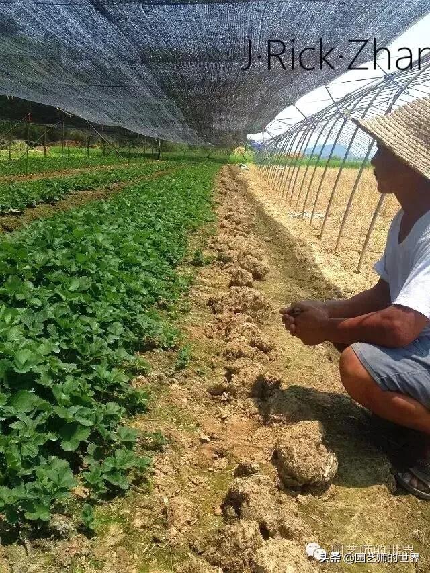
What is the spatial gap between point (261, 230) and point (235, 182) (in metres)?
13.0

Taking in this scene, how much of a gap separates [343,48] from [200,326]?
4252mm

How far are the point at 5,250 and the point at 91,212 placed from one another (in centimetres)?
260

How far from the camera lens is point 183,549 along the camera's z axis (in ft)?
6.39

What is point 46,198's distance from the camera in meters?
9.54

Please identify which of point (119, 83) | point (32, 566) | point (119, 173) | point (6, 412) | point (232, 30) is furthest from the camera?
point (119, 173)

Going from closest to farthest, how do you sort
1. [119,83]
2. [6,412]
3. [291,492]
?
[6,412] < [291,492] < [119,83]

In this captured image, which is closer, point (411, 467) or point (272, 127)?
point (411, 467)

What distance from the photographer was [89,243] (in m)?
4.08

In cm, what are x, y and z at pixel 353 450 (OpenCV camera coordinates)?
(78, 92, 271)

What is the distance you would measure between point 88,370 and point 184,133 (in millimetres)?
13722

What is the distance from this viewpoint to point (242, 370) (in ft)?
10.8

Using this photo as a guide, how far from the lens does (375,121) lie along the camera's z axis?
287cm

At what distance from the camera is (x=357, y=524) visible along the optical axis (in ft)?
7.18

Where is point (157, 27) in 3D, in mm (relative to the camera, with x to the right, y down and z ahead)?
(-664, -2991, 5570)

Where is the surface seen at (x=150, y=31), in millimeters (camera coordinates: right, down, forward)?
(-760, -2991, 5645)

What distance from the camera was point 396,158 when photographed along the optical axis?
2.56 metres

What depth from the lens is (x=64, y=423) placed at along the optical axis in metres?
2.16

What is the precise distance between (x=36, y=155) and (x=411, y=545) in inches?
1039

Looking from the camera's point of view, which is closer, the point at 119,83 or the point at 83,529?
the point at 83,529

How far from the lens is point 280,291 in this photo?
231 inches

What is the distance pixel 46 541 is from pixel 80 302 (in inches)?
65.2
